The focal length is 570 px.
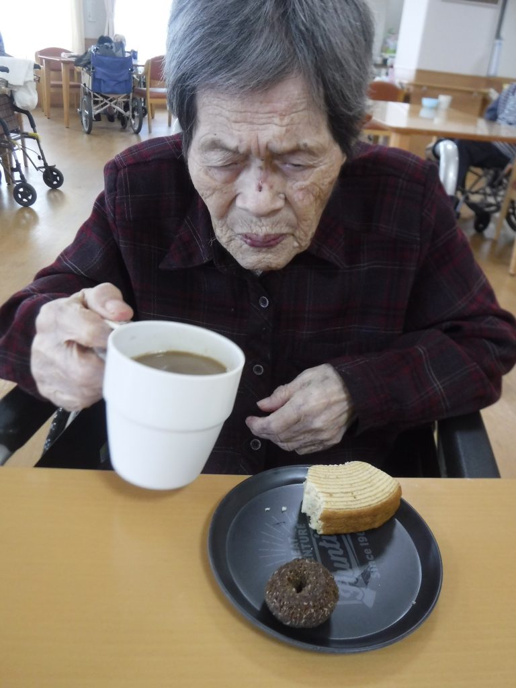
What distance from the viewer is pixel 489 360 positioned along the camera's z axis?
0.99m

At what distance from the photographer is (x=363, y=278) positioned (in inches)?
41.1

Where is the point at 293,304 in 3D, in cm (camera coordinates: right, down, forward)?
(6, -7, 102)

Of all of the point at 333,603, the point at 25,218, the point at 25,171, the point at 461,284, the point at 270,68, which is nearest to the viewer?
the point at 333,603

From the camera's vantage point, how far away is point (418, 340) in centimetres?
101

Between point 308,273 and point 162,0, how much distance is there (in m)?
9.96

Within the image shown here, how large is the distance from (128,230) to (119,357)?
0.57 meters

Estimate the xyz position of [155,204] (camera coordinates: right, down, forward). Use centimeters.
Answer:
(-18, -25, 102)

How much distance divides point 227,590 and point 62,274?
64 cm

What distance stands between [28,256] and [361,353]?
9.46 feet

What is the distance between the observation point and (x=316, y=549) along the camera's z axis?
2.16 ft

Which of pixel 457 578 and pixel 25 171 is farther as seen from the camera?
pixel 25 171

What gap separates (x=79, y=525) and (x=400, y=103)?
4467 mm

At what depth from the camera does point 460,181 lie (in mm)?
4391

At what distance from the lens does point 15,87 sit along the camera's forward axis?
4621 mm

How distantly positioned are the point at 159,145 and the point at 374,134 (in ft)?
9.68

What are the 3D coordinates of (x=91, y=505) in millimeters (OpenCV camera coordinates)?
(-198, 192, 673)

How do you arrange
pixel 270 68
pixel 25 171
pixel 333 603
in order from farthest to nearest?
pixel 25 171 > pixel 270 68 > pixel 333 603

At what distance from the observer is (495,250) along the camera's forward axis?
421 centimetres

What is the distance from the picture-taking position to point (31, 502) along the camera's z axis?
67 centimetres

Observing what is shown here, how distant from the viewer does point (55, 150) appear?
6422 mm

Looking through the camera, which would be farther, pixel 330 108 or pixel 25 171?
pixel 25 171

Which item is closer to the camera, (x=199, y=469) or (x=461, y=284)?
(x=199, y=469)
